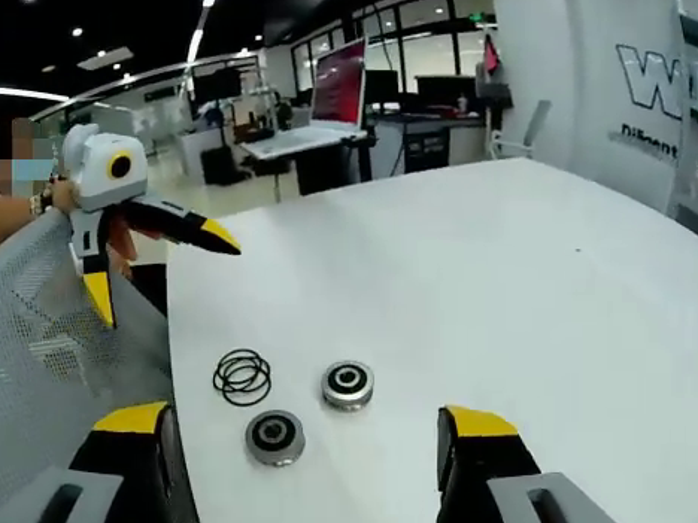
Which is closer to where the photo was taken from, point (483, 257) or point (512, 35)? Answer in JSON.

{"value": "point (483, 257)"}

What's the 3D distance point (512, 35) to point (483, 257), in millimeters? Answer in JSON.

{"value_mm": 2106}

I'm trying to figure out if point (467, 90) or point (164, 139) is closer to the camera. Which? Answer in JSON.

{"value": "point (467, 90)"}

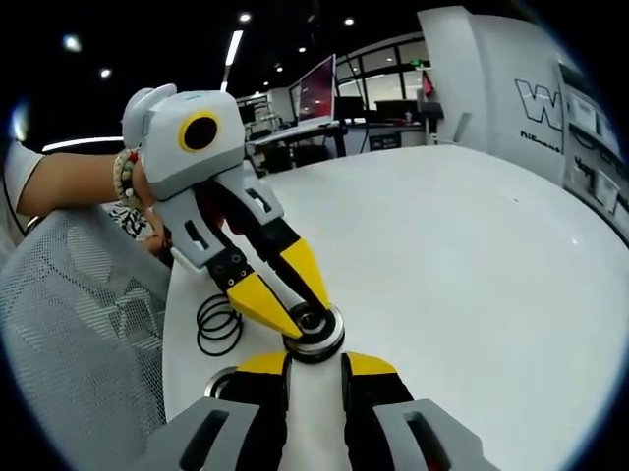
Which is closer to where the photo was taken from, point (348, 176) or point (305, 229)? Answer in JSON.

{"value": "point (305, 229)"}

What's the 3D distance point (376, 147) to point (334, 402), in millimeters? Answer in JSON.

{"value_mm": 1988}

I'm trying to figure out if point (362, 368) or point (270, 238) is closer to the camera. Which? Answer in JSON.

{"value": "point (362, 368)"}

